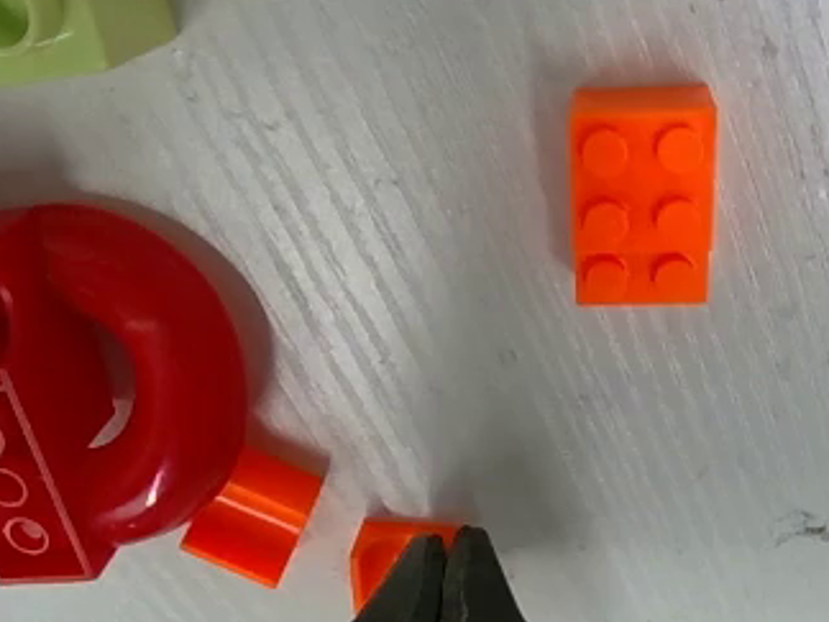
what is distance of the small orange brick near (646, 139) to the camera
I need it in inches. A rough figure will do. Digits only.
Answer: 4
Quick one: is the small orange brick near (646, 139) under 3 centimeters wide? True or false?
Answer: true
